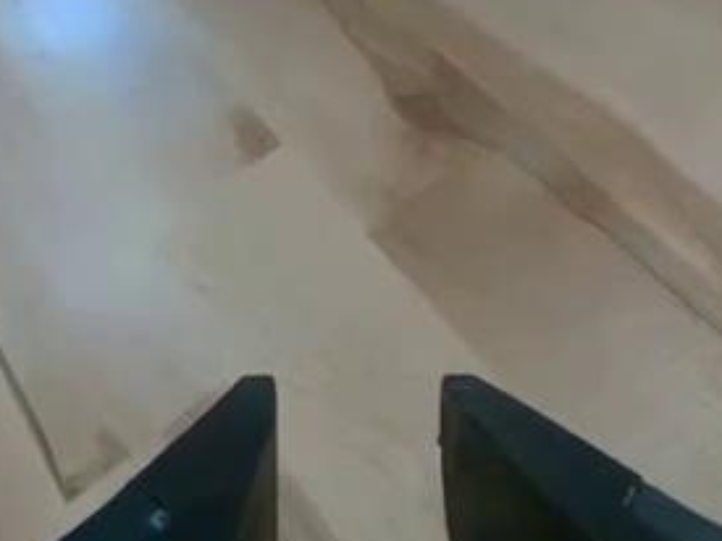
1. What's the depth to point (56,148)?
23.0 centimeters
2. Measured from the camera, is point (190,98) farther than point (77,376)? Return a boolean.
true
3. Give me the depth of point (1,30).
26.0 centimeters
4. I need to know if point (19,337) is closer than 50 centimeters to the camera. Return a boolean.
true
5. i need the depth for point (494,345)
17.3 centimeters
